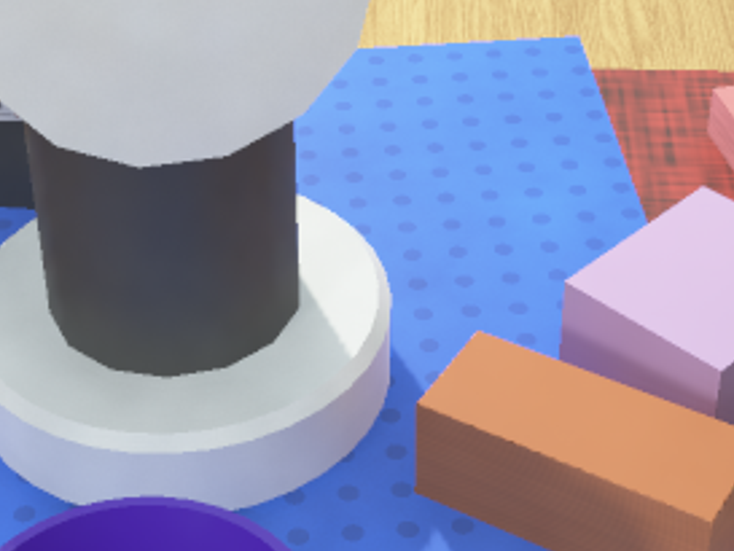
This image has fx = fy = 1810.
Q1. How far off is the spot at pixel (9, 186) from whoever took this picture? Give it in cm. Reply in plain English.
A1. Looks like 67.1 cm.

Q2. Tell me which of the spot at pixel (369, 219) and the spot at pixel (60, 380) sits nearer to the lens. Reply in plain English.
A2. It's the spot at pixel (60, 380).

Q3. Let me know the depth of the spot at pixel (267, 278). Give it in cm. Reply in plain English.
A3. Estimated at 54.6 cm.

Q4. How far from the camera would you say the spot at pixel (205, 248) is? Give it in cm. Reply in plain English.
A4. 52.4 cm or so.

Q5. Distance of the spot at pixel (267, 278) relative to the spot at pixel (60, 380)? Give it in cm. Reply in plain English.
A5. ~7.1 cm

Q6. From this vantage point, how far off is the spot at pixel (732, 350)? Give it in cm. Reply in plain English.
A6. Around 54.7 cm.

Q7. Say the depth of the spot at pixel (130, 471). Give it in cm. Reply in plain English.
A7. Maybe 53.7 cm.

